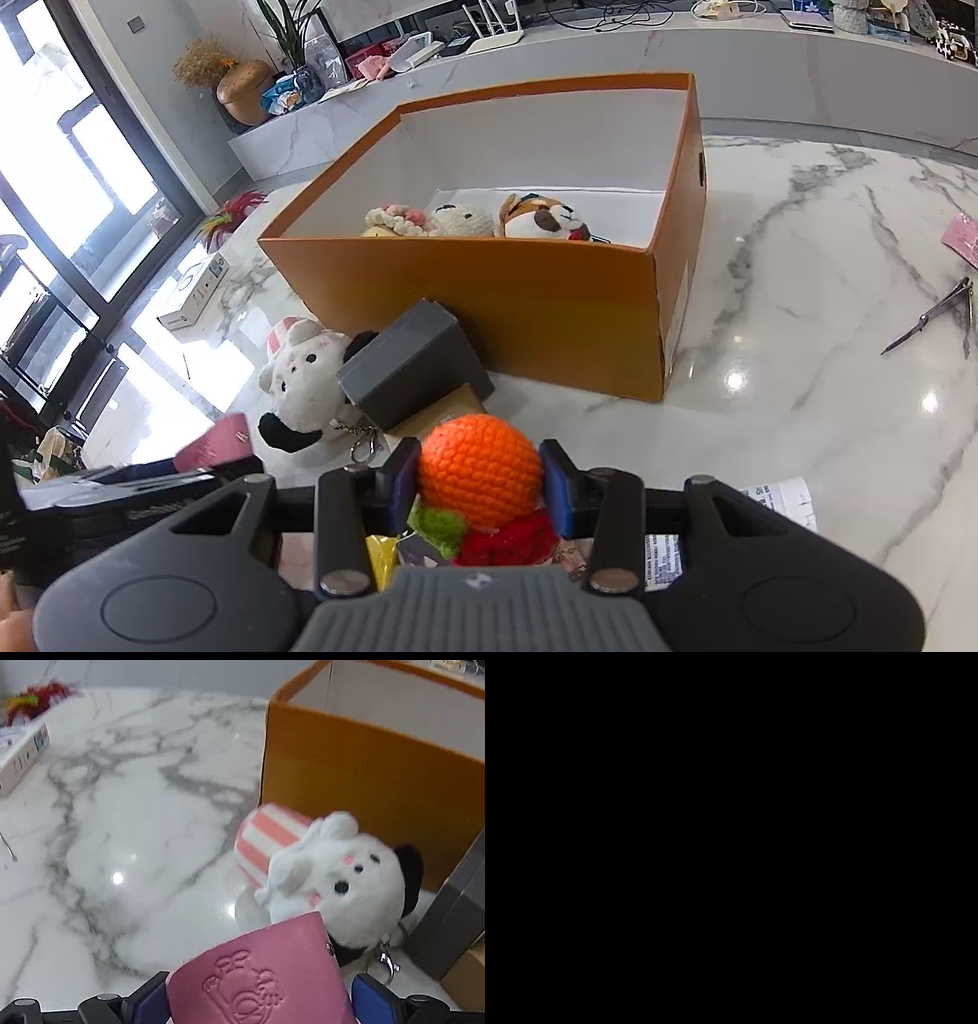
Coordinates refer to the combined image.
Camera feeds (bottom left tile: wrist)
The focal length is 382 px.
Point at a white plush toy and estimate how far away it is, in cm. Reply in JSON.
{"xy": [335, 875], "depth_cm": 19.8}
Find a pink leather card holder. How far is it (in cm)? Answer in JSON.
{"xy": [264, 1003], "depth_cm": 13.4}
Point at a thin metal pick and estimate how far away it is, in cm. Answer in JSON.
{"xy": [3, 840], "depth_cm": 29.1}
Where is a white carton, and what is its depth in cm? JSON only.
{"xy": [4, 760], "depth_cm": 32.8}
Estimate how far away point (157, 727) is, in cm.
43.6
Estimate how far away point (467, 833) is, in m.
0.229
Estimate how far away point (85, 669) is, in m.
1.470
